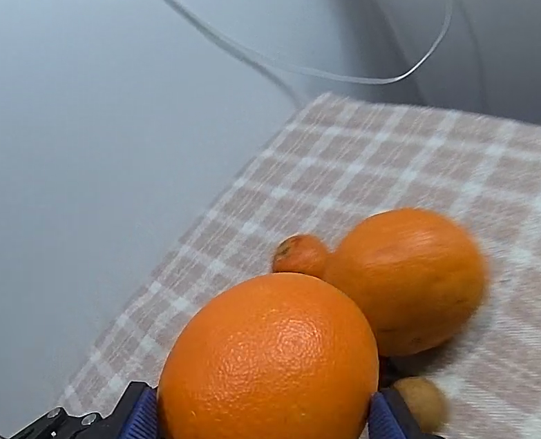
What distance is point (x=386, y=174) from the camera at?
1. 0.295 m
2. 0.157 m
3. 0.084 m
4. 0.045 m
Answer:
1.
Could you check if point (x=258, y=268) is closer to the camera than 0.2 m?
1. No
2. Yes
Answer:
1.
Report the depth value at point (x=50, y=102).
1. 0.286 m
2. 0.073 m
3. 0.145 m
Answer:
1.
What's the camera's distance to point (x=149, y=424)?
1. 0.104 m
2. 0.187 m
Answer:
1.
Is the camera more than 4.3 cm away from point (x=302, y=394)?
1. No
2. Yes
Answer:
2.
